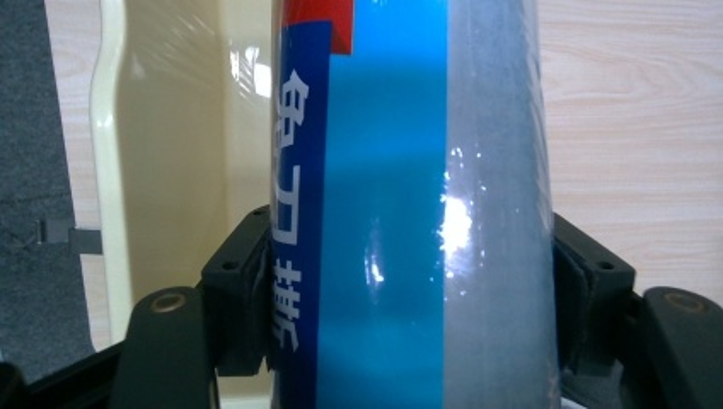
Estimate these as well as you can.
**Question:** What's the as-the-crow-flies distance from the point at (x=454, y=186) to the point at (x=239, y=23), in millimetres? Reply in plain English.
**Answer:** The vector from the point at (x=454, y=186) to the point at (x=239, y=23) has a length of 283 mm.

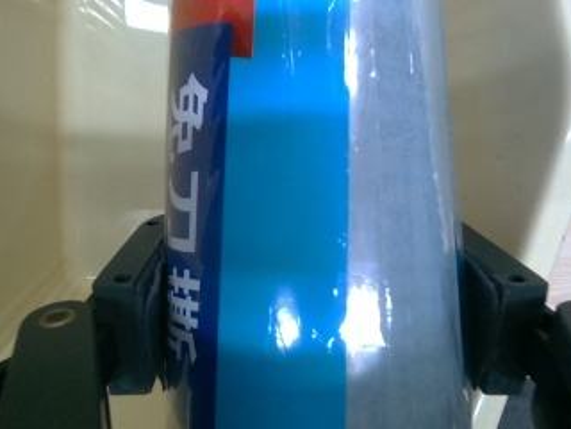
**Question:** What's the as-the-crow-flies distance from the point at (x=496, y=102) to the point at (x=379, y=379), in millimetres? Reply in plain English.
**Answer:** The vector from the point at (x=496, y=102) to the point at (x=379, y=379) has a length of 75 mm.

